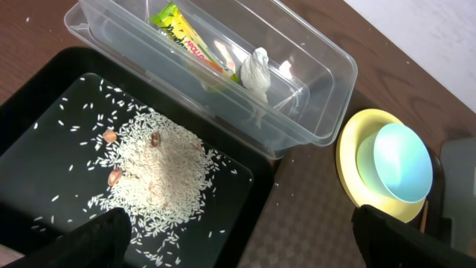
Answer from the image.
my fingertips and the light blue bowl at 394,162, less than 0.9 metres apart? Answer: yes
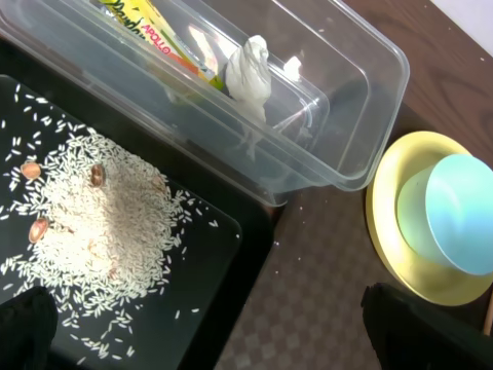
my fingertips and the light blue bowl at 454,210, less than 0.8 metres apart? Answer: yes
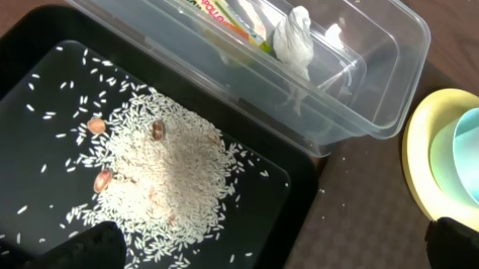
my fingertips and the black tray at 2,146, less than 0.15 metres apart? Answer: no
